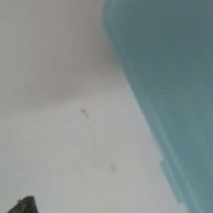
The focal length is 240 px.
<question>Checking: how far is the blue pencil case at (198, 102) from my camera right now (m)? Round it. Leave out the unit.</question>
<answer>0.15</answer>
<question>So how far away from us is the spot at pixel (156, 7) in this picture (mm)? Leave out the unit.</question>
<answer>142</answer>
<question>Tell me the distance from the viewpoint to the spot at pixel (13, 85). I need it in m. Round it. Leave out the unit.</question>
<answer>0.15</answer>
